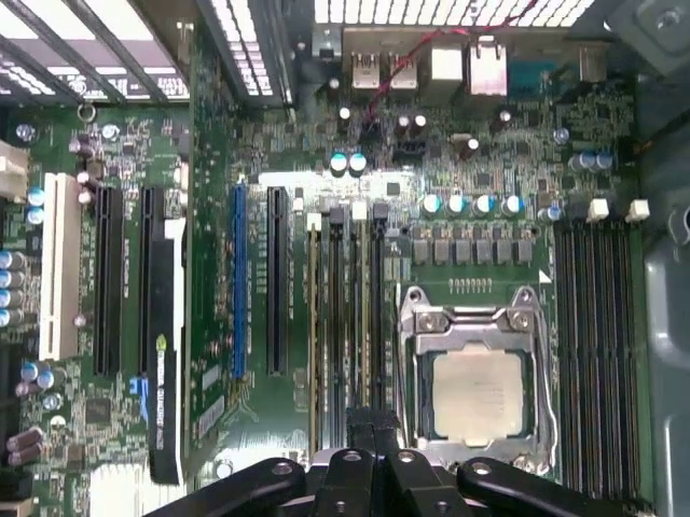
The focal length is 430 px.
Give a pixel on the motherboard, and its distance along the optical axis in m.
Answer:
(217,162), 0.169 m

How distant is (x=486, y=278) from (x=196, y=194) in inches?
5.63

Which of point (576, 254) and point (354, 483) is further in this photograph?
point (576, 254)

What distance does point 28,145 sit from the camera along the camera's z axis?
210 mm

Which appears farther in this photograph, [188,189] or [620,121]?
[620,121]

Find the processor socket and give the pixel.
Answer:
(474, 377)

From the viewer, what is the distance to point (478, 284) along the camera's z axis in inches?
8.39

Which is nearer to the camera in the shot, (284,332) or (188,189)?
(188,189)

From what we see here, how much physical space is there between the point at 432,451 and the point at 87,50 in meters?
0.227

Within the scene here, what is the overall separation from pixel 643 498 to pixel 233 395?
0.204 metres

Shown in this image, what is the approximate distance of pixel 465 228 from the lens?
0.215 m

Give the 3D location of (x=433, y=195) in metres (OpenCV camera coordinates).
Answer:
(0.044, -0.034, 0.206)

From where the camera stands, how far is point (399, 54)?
200 millimetres

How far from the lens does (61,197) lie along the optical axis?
0.195 metres

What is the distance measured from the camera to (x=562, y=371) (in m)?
0.211

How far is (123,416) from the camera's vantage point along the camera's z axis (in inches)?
8.05

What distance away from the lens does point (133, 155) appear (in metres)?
0.212

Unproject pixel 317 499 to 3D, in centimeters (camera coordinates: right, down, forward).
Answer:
(-0.5, 4.9, 8.9)

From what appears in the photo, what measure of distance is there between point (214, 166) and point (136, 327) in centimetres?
9.6
